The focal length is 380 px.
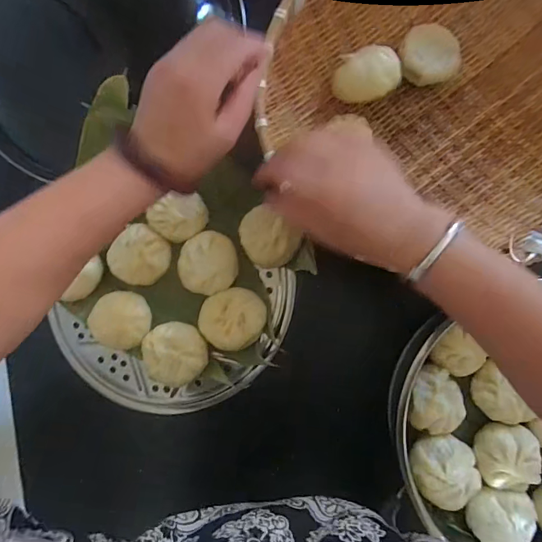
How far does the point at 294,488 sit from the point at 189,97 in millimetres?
486

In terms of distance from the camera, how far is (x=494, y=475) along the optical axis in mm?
410

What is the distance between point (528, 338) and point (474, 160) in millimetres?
267

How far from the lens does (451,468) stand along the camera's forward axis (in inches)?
16.03

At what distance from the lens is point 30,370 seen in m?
0.517

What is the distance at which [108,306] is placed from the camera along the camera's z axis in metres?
0.456

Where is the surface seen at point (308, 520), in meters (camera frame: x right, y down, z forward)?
(0.029, 0.193, 0.297)

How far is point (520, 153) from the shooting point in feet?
1.467

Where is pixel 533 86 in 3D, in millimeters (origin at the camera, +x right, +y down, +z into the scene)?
(303, -213, 444)

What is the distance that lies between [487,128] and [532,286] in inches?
10.80

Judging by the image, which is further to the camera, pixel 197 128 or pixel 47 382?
pixel 47 382

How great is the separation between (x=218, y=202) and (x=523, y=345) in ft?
1.367

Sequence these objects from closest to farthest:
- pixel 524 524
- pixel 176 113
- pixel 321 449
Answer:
pixel 176 113 < pixel 524 524 < pixel 321 449

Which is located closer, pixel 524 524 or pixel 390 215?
pixel 390 215

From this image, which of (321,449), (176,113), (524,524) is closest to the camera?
(176,113)

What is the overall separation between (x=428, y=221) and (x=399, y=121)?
9.42 inches

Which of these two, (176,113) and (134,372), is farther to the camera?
(134,372)

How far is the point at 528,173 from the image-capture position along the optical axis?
438 millimetres

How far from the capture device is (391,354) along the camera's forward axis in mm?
473

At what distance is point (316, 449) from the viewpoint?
0.515 meters

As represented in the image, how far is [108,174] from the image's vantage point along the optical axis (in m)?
0.271

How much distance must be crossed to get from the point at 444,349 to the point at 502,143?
254 millimetres

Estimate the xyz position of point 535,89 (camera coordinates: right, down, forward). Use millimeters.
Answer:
(305, -209, 443)
